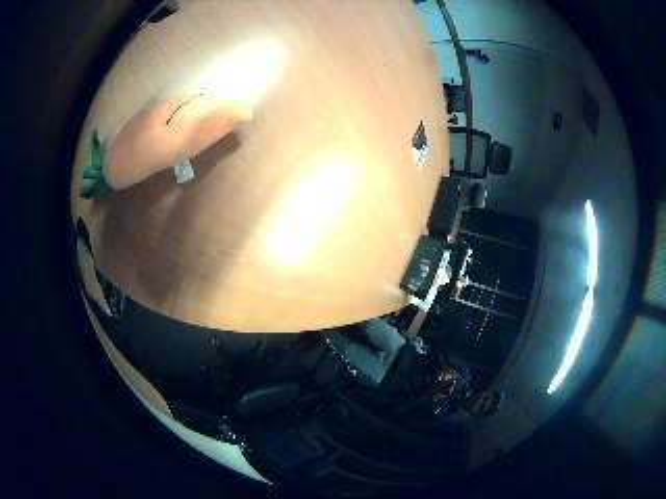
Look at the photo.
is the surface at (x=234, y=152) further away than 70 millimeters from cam yes
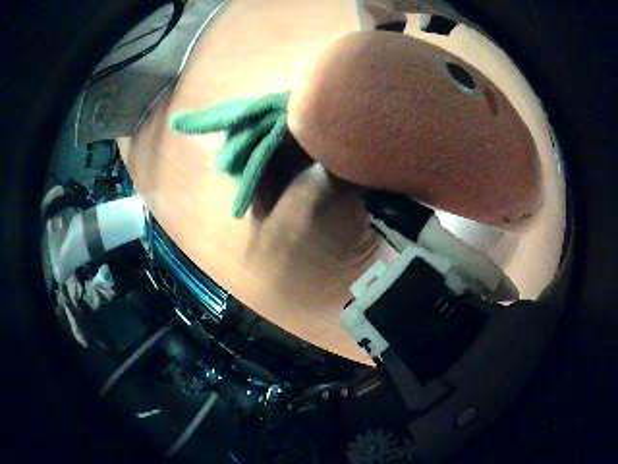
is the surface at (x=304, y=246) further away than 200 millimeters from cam no
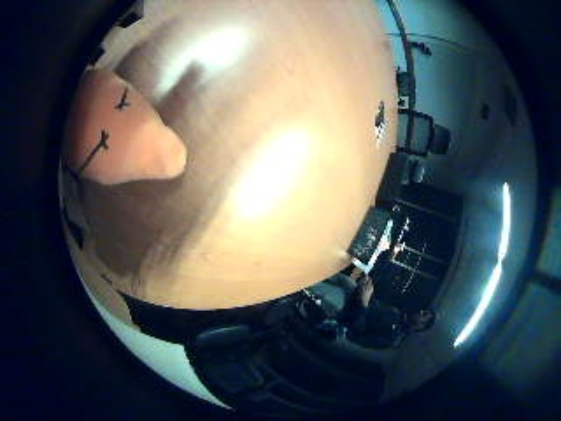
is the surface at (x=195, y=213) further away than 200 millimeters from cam no
